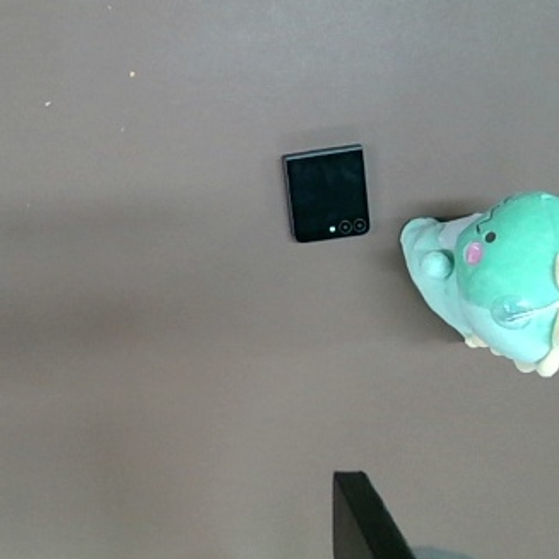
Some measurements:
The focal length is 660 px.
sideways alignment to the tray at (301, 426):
No tray visible.
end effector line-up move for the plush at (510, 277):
Right by 0.241 metres, up by 0.003 metres.
